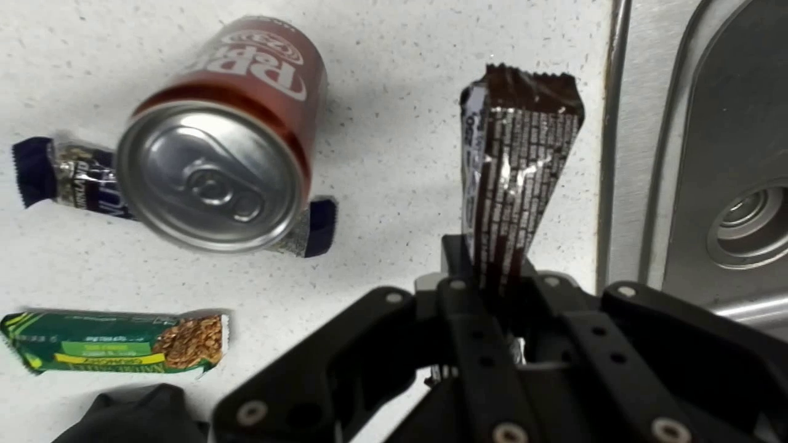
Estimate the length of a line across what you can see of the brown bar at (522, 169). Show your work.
Actual size ≈ 5.5 cm
Edges: (522, 70), (522, 263)
Size in pixels = 263 − 70 = 193 px
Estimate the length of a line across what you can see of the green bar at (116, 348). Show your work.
Actual size ≈ 4.1 cm
Edges: (116, 312), (116, 372)
Size in pixels = 372 − 312 = 60 px
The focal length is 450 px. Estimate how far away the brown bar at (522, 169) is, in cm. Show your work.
Distance = focal length × actual size / size in pixels = 450 × 5.5 / 193 = 12.8 cm
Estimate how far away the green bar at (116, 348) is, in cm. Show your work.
Distance = focal length × actual size / size in pixels = 450 × 4.1 / 60 = 30.7 cm
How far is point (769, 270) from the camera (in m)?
0.322
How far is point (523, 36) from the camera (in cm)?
21.6
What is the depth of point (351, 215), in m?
0.270
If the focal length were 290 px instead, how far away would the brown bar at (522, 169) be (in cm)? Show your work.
Distance = focal length × actual size / size in pixels = 290 × 5.5 / 193 = 8.3 cm
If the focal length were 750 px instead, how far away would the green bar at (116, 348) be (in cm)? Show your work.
Distance = focal length × actual size / size in pixels = 750 × 4.1 / 60 = 51.2 cm
